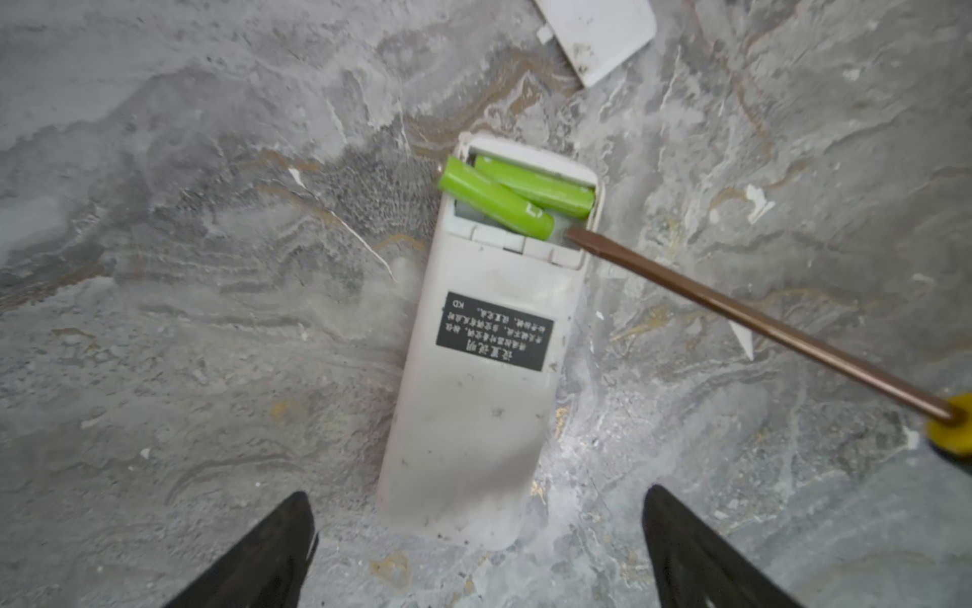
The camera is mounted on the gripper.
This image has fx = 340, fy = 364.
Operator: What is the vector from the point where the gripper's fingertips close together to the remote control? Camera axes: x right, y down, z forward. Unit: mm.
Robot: [0, -23, 23]
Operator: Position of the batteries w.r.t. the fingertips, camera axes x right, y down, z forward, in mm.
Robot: [8, -84, 15]
